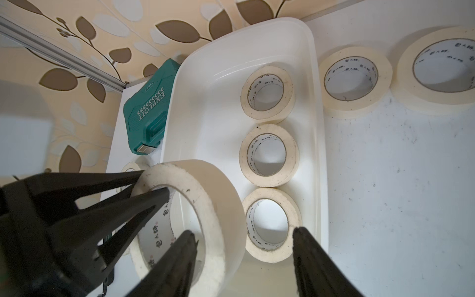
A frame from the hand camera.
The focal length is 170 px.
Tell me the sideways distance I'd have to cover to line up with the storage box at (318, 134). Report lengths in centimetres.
That's 11.2 centimetres to the right.
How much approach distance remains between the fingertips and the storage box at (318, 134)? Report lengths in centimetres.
Roughly 15.9 centimetres.
